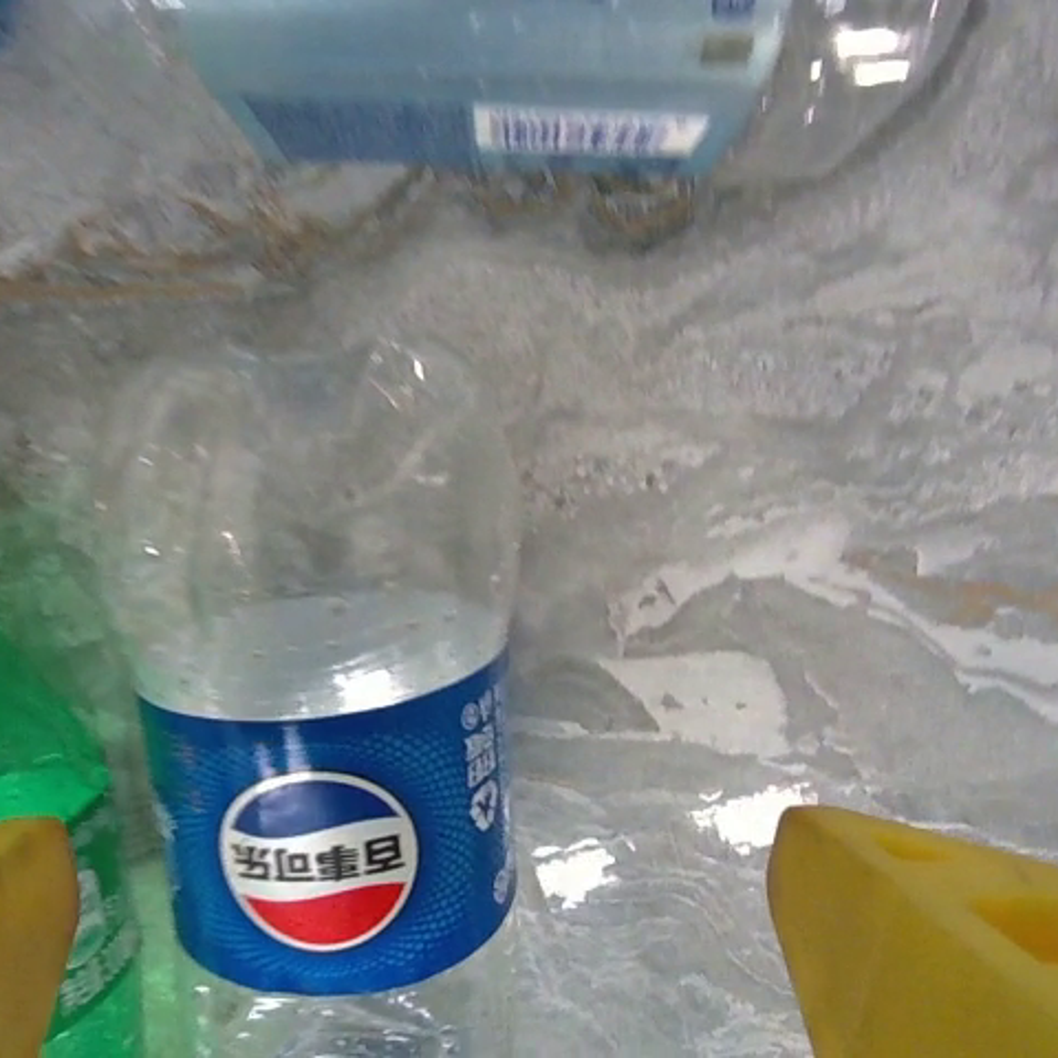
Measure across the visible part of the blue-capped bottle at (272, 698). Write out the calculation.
Actual size ≈ 5.1 cm
Opposite edges: (139, 698), (503, 698)
Size in the image = 503 - 139 = 364 px
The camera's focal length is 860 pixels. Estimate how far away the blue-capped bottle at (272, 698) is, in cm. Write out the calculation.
Depth = focal length * actual size / size in the image = 860 * 5.1 / 364 = 12.0 cm
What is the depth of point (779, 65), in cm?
15.2
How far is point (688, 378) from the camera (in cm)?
15.9
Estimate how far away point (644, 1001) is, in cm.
16.9
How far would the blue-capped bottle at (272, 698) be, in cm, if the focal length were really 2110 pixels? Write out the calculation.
Depth = focal length * actual size / size in the image = 2110 * 5.1 / 364 = 29.6 cm
